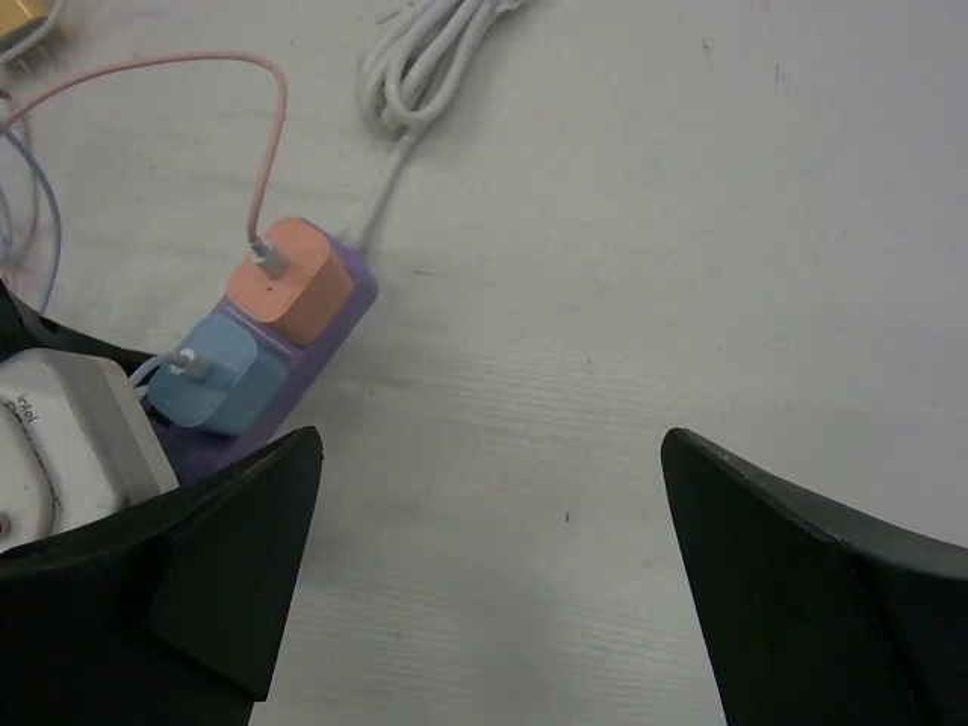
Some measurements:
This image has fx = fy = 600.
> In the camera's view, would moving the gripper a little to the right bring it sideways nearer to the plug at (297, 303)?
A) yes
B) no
B) no
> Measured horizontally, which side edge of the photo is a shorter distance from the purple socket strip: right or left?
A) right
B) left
B) left
